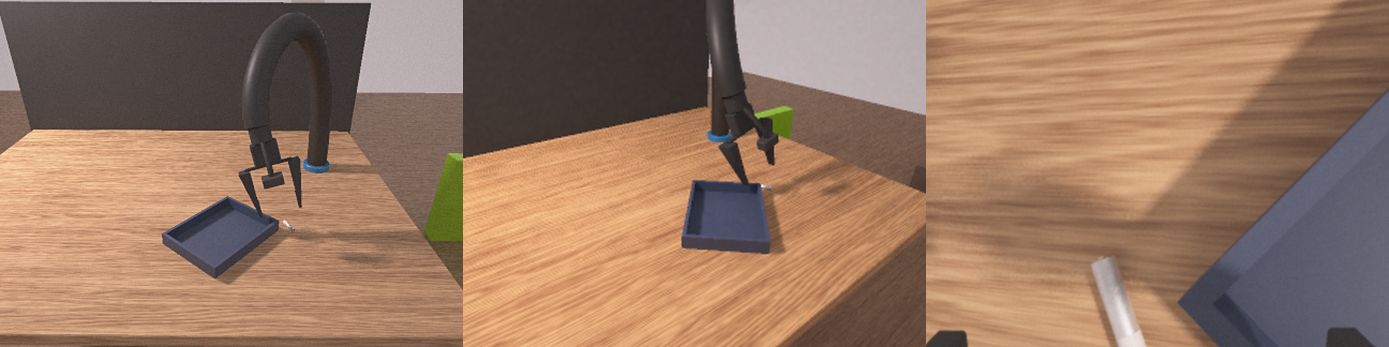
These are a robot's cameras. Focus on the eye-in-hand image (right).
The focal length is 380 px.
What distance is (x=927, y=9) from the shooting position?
195 millimetres

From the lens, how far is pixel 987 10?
0.608 ft

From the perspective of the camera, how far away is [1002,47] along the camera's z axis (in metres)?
0.181

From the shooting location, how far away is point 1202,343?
0.145 meters

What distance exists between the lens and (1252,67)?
15.1 centimetres

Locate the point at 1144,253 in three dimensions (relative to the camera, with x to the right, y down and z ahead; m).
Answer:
(-0.005, 0.033, 0.154)

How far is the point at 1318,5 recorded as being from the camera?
0.485ft

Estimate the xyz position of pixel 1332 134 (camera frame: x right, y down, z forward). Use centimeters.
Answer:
(6.4, -1.4, 14.2)

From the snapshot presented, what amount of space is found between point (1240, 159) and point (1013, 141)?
0.103 meters

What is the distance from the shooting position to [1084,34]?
0.560ft

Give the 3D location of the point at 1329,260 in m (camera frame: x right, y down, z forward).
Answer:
(0.061, 0.031, 0.134)

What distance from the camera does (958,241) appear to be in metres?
0.177

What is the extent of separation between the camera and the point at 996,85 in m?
0.180
